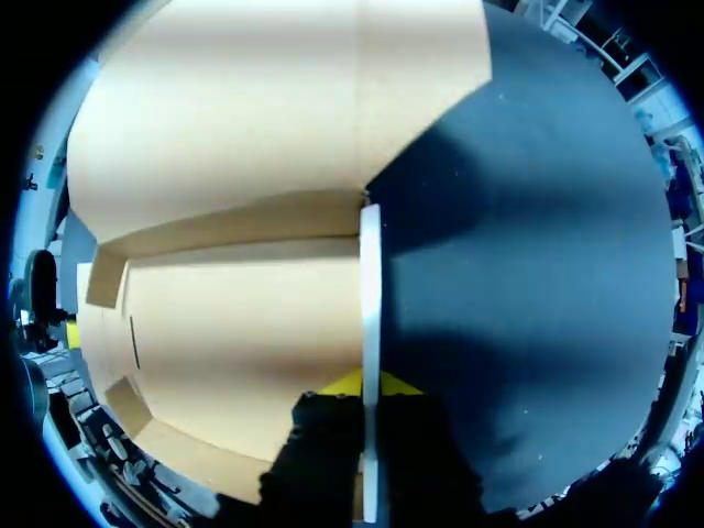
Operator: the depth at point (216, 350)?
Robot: About 10.9 centimeters.
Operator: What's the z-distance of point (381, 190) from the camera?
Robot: About 10.8 centimeters.
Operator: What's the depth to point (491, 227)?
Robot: About 10.5 centimeters.
